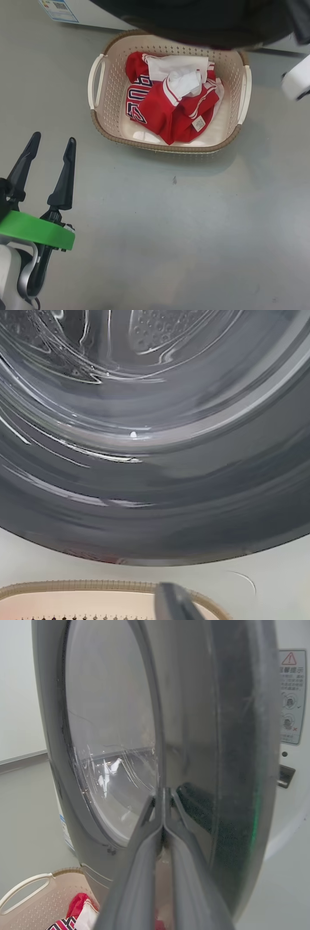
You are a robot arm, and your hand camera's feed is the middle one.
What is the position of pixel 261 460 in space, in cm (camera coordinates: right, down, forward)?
(9.1, -0.2, 41.6)

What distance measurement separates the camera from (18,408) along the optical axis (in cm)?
40.5

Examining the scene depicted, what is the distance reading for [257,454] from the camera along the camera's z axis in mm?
416

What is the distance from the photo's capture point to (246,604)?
582 millimetres

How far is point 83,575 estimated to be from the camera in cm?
51.4

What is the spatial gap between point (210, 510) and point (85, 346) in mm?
187

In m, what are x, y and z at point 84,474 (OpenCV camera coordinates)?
(-0.065, 0.009, 0.414)

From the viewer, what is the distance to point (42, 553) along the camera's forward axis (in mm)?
490

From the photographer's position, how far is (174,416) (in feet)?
1.42

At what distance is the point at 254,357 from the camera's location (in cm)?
41.5

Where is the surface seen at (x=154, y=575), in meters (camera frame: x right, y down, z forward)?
(-0.001, 0.131, 0.524)

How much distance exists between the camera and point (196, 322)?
1.350 feet

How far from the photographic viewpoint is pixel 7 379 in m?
0.40

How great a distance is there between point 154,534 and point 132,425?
10.6 cm
